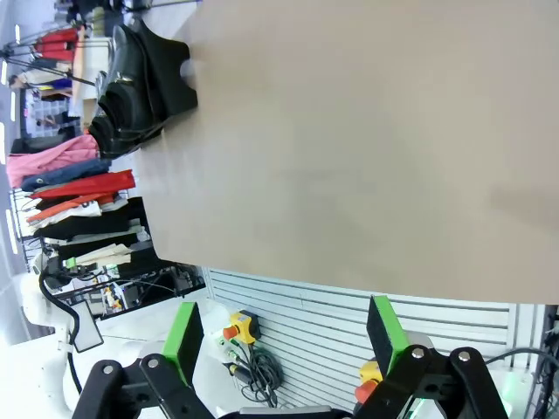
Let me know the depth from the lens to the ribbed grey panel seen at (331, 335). Around 68.8 cm.
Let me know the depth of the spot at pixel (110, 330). Around 109.6 cm.
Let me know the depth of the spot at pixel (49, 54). Around 274.3 cm.
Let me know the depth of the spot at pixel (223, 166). Around 62.0 cm.
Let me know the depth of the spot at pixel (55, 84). Around 344.1 cm.
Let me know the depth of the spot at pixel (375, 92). Around 34.4 cm.
